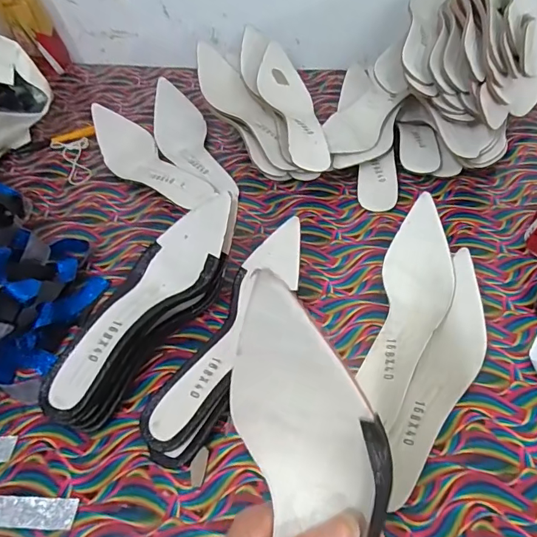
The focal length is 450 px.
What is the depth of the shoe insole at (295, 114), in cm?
60.1
